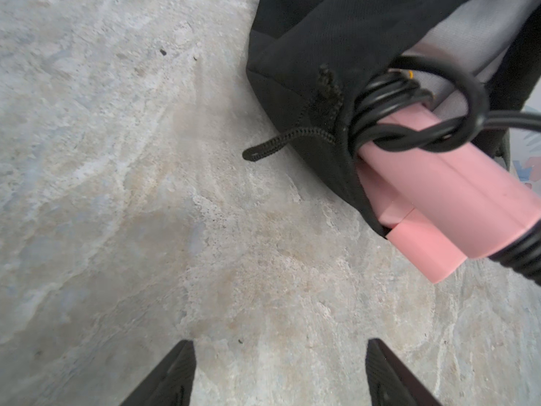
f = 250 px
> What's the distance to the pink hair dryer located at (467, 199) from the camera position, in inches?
Somewhere near 3.9 inches.
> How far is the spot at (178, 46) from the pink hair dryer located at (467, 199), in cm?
Just about 21.2 centimeters.
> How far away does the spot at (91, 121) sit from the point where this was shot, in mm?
Depth: 151 millimeters.
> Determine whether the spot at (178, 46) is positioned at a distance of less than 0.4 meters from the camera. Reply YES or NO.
YES
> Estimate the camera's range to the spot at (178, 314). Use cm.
14.2 centimeters or so.
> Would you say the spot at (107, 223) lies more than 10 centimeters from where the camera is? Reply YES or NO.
YES
